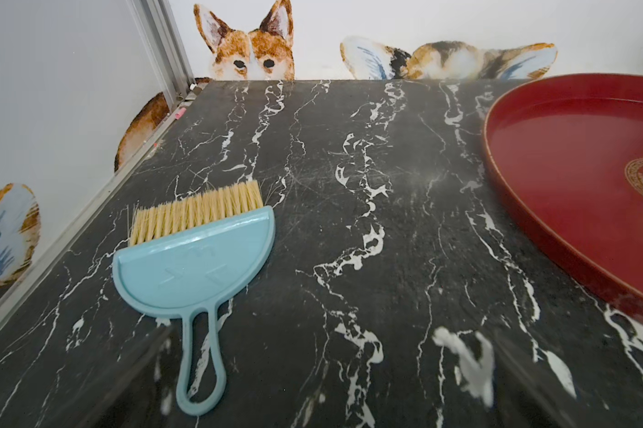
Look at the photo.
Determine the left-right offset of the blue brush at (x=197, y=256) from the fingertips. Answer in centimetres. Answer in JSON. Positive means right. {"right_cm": -9.3}
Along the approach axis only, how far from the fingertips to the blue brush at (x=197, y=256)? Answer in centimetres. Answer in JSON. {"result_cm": 10.9}
